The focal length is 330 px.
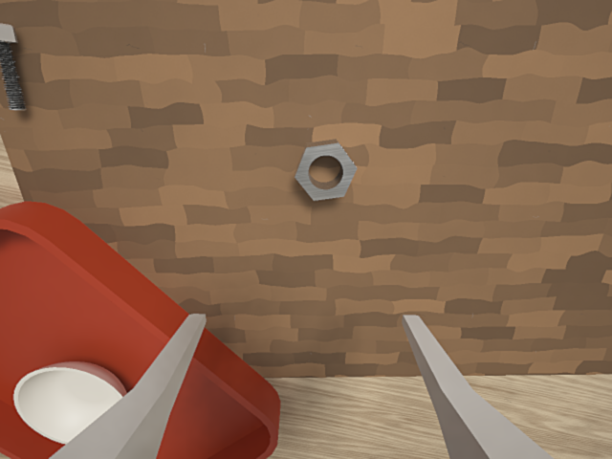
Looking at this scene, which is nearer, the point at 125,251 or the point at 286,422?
the point at 125,251

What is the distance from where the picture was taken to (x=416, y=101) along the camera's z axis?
19.7 centimetres

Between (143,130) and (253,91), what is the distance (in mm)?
71

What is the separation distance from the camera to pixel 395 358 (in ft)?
0.901

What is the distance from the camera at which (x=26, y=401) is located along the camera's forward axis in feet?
0.848

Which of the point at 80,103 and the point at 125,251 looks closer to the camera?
the point at 80,103

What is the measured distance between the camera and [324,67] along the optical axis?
0.623 feet

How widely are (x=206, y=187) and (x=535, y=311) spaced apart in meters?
0.260

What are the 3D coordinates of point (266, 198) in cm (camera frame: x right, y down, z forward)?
(-2.6, -2.0, 22.0)

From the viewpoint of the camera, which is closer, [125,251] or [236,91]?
[236,91]

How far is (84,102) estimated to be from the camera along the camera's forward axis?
0.196 m

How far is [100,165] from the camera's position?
0.211 m

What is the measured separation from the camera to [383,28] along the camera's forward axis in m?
0.183

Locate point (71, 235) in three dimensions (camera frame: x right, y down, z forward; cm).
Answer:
(-14.9, 0.4, 21.2)

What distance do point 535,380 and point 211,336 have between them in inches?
10.87

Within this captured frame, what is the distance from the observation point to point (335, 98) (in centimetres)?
19.7

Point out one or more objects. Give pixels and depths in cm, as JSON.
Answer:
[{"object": "nut", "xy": [327, 186], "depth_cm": 20.6}, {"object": "tray", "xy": [113, 340], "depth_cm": 26.2}, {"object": "bowl", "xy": [66, 398], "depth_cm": 27.9}, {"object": "bolt", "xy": [9, 68], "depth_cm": 18.2}]

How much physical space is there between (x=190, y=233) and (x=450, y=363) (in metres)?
0.178
